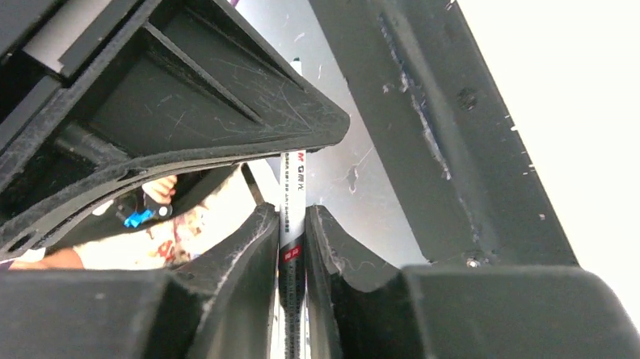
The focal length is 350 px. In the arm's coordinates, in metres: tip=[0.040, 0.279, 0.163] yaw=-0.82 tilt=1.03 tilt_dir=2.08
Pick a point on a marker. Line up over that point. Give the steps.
Marker: at (292, 164)
Spot straight below the gripper: (505, 113)
Error right in the picture: about 0.006 m (measured in the arm's xy plane; from this camera angle, the point appears left of the landing spot)
Error up in the picture: about 0.027 m (measured in the arm's xy plane; from this camera angle, the point appears below the landing spot)
Picture right, in the arm's axes = (cos(yaw), sin(yaw)) = (cos(-0.82), sin(-0.82)) = (0.682, -0.731)
Picture up, in the arm's axes = (-sin(yaw), cos(yaw)) = (0.731, 0.682)
Move = error right * picture right + error up * picture up = 0.006 * (0.682, -0.731) + 0.027 * (0.731, 0.682) = (0.024, 0.014) m
Goal = tip + move = (0.040, 0.279) + (0.024, 0.014) = (0.064, 0.293) m
Length of the move = sqrt(0.024^2 + 0.014^2) = 0.028 m
Lined up before moving (within 0.02 m)? 0.028 >= 0.02, so no
